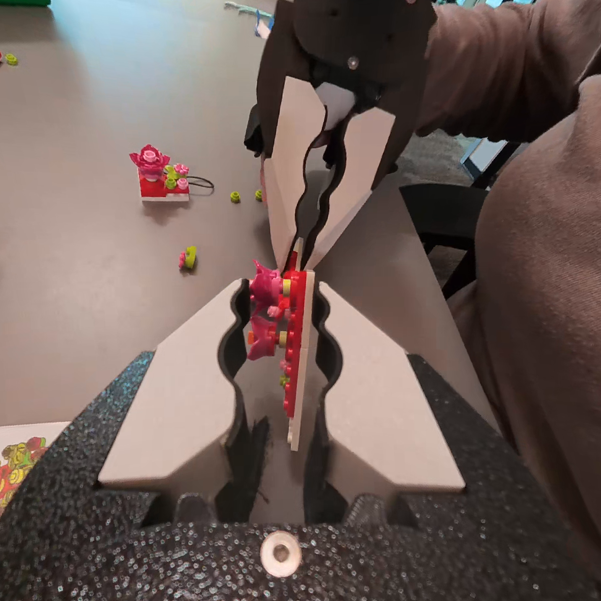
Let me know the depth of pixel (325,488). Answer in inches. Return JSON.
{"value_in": 6.2}
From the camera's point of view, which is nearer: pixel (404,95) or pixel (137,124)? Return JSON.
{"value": "pixel (404,95)"}
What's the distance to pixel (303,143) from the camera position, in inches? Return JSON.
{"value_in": 7.5}
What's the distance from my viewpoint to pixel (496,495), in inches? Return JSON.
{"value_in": 2.4}
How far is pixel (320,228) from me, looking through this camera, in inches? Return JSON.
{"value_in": 7.9}
